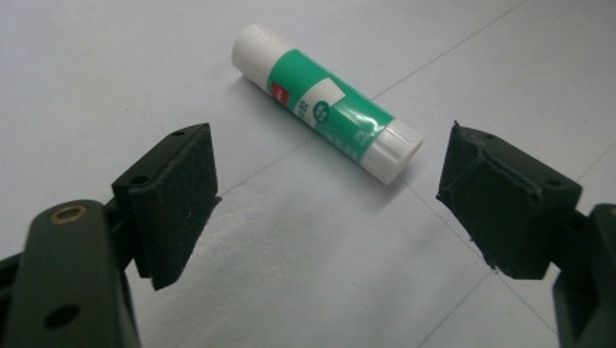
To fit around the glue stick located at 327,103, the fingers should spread 23 mm.
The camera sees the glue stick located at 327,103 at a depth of 131 mm.
